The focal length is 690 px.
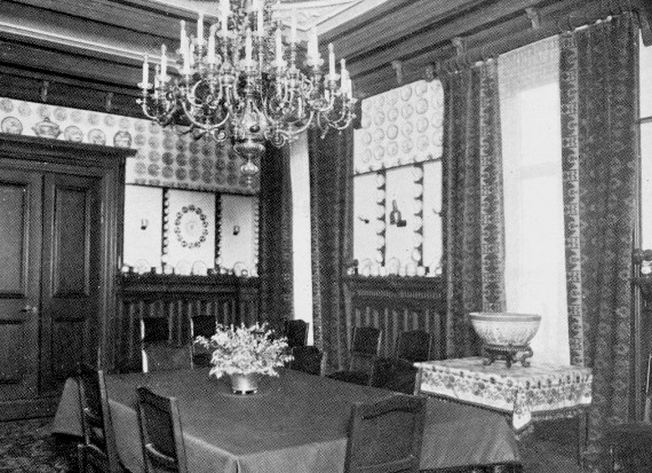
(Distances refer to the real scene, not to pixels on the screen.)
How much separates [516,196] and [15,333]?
548 centimetres

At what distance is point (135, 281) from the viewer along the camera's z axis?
8341mm

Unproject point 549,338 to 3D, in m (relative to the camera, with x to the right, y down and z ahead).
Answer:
(1.93, 0.88, 6.06)

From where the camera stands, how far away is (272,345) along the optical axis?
411 cm

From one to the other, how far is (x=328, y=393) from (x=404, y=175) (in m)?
3.81

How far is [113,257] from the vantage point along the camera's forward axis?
8.24 metres

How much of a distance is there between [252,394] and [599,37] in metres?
3.85

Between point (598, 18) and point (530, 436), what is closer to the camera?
point (530, 436)

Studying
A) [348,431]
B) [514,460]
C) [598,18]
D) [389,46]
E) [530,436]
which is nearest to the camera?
[348,431]

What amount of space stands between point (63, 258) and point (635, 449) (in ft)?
20.2

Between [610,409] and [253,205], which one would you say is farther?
[253,205]

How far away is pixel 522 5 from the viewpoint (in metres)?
5.99

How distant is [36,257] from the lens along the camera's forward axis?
25.3 feet

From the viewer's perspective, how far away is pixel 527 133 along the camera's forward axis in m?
6.39

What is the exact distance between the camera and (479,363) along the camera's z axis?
535 centimetres

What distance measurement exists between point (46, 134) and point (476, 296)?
5.21m

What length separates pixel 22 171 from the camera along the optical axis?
768cm

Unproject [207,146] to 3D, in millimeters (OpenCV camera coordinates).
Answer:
(-1577, -1198, 9239)

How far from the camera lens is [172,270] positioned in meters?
8.75

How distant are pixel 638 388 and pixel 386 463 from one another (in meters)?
3.09

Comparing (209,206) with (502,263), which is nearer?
(502,263)

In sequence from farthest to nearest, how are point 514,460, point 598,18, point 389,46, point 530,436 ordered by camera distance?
point 389,46 > point 598,18 > point 530,436 > point 514,460

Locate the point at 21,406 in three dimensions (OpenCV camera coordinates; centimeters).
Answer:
(-336, 187, 744)
